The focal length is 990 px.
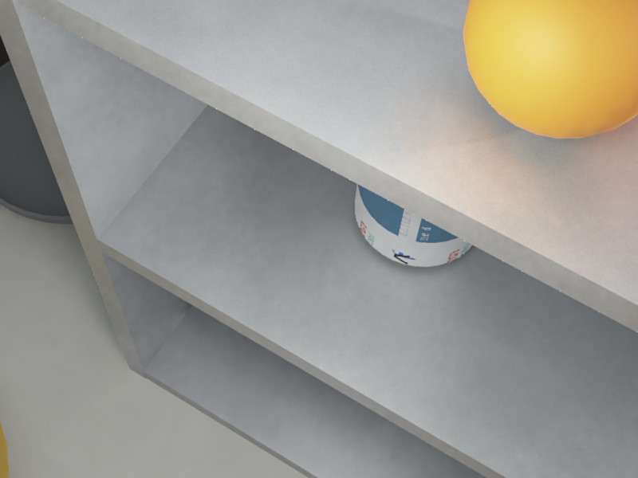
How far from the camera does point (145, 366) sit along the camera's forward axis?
0.737 m

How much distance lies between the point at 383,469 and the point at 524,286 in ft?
0.739

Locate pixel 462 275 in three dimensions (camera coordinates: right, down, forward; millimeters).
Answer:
(80, 20, 550)

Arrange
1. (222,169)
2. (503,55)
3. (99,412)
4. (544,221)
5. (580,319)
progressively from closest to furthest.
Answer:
(503,55), (544,221), (580,319), (222,169), (99,412)

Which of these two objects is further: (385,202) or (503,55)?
(385,202)

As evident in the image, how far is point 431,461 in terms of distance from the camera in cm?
71.4

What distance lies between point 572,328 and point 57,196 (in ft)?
1.515

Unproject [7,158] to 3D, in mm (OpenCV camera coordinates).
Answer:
(-261, -67, 827)

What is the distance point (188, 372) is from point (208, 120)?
0.749ft

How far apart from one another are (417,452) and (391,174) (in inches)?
16.86

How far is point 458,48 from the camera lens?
0.356 meters

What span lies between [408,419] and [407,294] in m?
0.071

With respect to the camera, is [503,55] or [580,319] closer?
[503,55]

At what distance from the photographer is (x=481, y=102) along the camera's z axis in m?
0.345

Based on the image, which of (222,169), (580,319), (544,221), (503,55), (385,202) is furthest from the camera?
(222,169)

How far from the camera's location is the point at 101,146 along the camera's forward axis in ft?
1.649

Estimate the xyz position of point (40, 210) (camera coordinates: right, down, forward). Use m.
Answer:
(-0.226, -0.023, 0.799)

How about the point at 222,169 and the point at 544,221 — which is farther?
the point at 222,169

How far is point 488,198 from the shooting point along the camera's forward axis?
32.7 centimetres

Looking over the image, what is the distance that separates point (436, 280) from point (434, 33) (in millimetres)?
214

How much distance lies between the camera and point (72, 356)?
0.759 meters

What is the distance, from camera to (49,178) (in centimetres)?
82.8

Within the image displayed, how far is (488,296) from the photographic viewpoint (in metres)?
0.544
